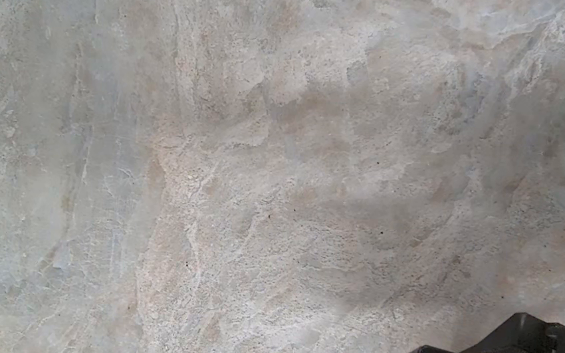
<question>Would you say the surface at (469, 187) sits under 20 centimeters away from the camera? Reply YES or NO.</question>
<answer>NO.</answer>
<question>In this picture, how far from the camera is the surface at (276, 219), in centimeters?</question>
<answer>Around 35.1 centimeters.</answer>
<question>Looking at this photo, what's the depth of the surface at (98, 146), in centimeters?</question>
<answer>Roughly 35.1 centimeters.</answer>
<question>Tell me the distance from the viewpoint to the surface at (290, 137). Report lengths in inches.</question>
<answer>14.5 inches or so.</answer>
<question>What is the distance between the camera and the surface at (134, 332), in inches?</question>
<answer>I'd estimate 12.6 inches.</answer>
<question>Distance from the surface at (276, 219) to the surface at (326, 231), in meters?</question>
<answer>They're about 0.040 meters apart.</answer>
